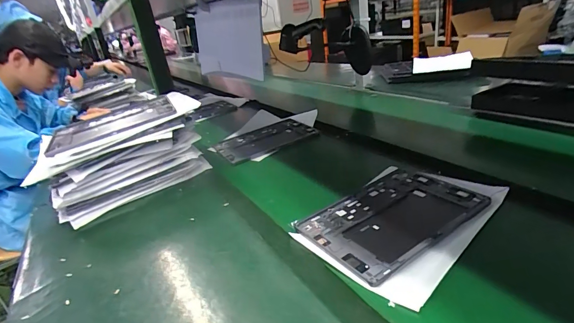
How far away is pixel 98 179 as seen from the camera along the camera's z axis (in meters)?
0.68

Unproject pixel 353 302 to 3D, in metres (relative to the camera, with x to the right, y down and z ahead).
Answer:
(0.075, 0.158, 0.381)

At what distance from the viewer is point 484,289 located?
1.227ft

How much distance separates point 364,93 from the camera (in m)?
1.28

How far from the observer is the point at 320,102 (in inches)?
50.58

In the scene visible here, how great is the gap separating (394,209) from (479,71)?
0.86 meters

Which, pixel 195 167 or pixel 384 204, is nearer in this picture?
pixel 384 204

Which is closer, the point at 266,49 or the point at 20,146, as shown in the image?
the point at 20,146

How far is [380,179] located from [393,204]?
0.261ft

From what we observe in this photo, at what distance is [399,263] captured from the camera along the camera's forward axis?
1.410 feet

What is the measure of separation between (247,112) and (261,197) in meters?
0.68

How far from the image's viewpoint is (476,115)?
0.86 m

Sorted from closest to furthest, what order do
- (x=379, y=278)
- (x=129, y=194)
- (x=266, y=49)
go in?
(x=379, y=278) < (x=129, y=194) < (x=266, y=49)

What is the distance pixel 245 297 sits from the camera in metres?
0.41

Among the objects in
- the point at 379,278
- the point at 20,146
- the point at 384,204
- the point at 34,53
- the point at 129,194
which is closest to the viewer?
the point at 379,278

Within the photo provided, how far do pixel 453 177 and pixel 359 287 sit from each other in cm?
30.8

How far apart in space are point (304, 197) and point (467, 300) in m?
0.32

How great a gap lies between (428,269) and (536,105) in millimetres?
596

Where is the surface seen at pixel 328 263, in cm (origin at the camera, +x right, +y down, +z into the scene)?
(5.4, 13.5, 44.8)

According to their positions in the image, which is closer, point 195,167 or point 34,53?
point 195,167

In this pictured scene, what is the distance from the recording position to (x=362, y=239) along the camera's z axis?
1.598 ft

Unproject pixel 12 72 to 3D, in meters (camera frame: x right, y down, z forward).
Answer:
(-0.959, -0.311, 1.165)

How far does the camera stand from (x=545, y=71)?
728 millimetres
